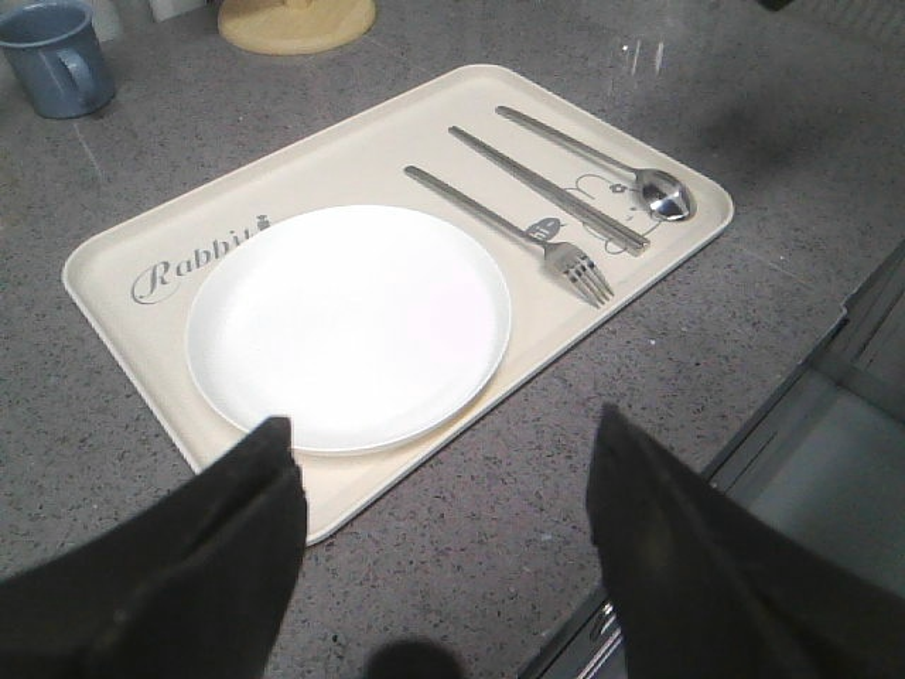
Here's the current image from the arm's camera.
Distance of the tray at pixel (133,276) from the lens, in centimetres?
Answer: 44 centimetres.
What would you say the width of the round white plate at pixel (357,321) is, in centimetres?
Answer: 18 centimetres.
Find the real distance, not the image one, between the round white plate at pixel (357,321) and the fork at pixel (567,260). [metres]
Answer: 0.13 metres.
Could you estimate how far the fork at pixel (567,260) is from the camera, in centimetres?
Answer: 43 centimetres.
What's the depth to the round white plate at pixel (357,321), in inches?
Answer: 16 inches.
